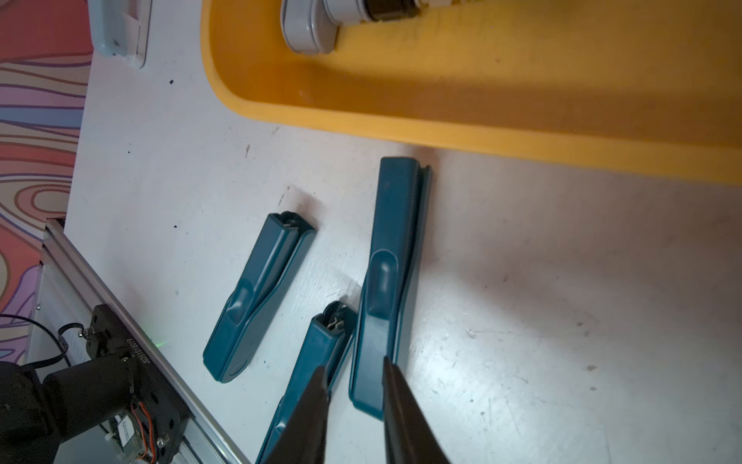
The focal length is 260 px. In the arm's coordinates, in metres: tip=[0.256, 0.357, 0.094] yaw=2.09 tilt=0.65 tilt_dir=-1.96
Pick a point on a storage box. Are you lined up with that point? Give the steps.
Storage box: at (400, 122)
Where the gripper would land if it went straight down: (410, 327)
Error right in the picture ≈ 0.012 m, ignoring height (the point only appears left of the landing spot because of the viewpoint)
Error up in the picture ≈ 0.090 m
Picture right, in the arm's axes = (cos(yaw), sin(yaw)) = (cos(2.09), sin(2.09)) = (-0.496, 0.868)
Picture up, in the arm's axes = (-sin(yaw), cos(yaw)) = (-0.868, -0.496)
Move = error right × picture right + error up × picture up = 0.012 × (-0.496, 0.868) + 0.090 × (-0.868, -0.496) = (-0.084, -0.034) m
Goal = tip + move = (0.256, 0.357) + (-0.084, -0.034) = (0.172, 0.323) m
Length of the move = √((-0.084)² + (-0.034)²) = 0.091 m
Lined up (within 0.02 m)? 0.091 ≥ 0.02, so no
